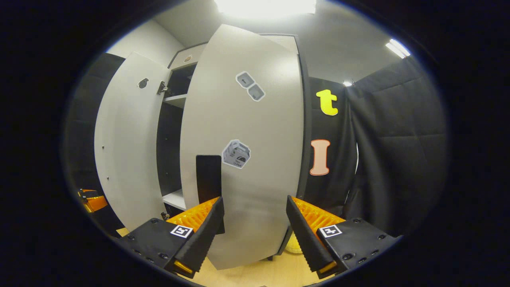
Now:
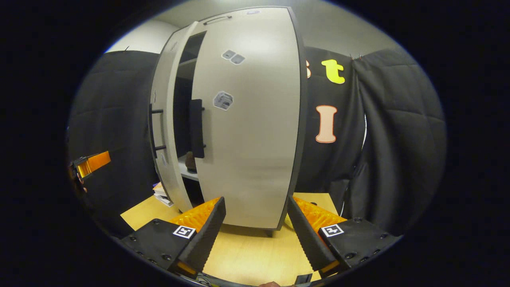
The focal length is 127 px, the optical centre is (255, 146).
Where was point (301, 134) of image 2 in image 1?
[305, 182]
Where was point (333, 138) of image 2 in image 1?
[326, 170]
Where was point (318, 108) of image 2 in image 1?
[312, 143]
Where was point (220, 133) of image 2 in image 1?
[228, 183]
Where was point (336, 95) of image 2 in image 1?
[329, 127]
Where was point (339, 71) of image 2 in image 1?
[333, 101]
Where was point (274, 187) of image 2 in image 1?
[278, 228]
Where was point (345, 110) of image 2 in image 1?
[338, 141]
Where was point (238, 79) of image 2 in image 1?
[248, 129]
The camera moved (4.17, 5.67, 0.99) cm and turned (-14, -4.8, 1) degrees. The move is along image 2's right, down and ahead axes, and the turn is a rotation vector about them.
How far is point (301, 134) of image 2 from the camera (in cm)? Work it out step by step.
Match in image 1: (305, 182)
Lens distortion: too large to triangulate
Estimated depth: about 26.6 cm
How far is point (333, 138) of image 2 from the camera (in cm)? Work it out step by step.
Match in image 1: (326, 170)
Lens distortion: too large to triangulate
Estimated depth: about 86.1 cm
